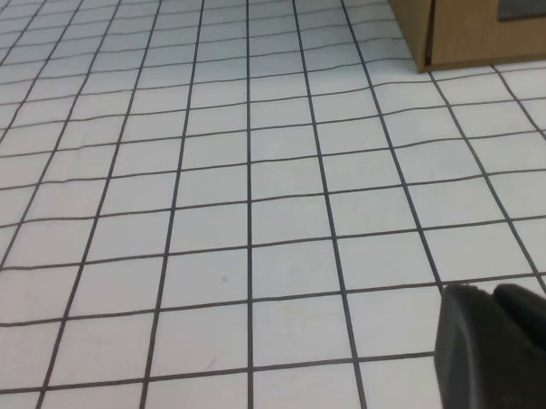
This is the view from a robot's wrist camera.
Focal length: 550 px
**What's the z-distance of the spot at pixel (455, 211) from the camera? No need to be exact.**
32 cm

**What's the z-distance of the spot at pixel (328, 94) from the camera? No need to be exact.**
43 cm

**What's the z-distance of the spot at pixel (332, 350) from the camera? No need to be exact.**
26 cm

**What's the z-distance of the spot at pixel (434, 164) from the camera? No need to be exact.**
35 cm

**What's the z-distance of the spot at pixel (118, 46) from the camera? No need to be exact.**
54 cm

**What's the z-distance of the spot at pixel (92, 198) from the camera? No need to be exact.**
36 cm

